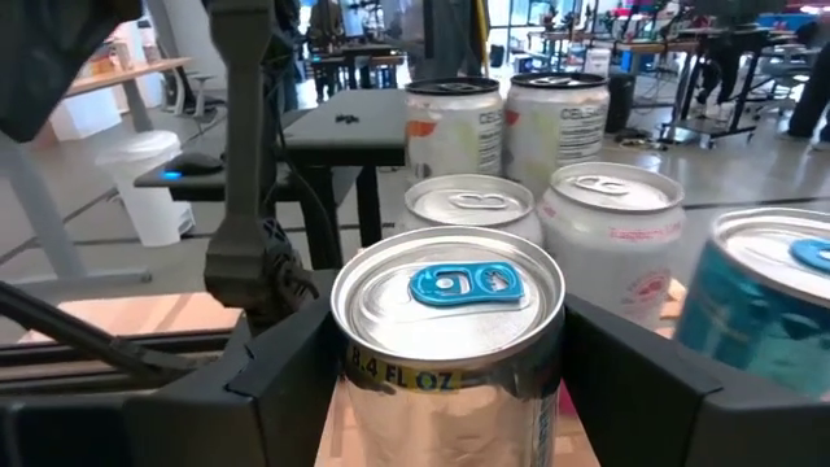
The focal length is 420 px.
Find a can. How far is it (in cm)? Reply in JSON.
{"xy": [448, 296], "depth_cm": 9.1}
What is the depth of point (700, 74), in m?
3.610
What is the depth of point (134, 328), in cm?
55.8
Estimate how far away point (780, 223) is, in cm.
12.0
